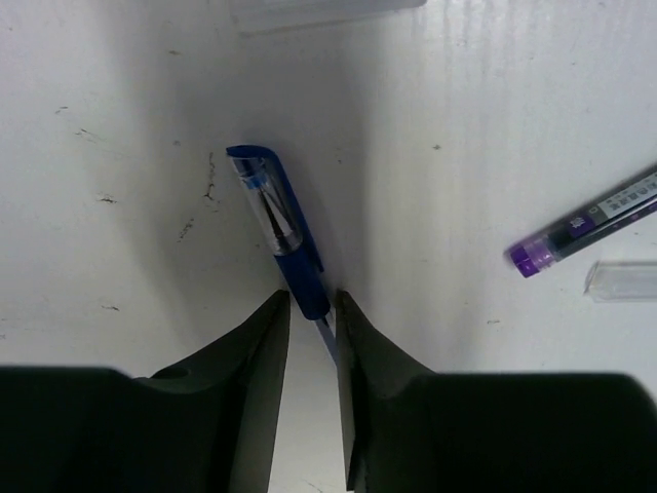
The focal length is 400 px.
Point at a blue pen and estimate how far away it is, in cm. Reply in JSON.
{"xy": [263, 179], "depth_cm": 10.8}
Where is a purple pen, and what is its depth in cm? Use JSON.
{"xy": [630, 200], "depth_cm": 11.0}
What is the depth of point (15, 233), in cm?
13.6
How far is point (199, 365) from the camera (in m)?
0.078
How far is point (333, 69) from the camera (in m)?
0.097
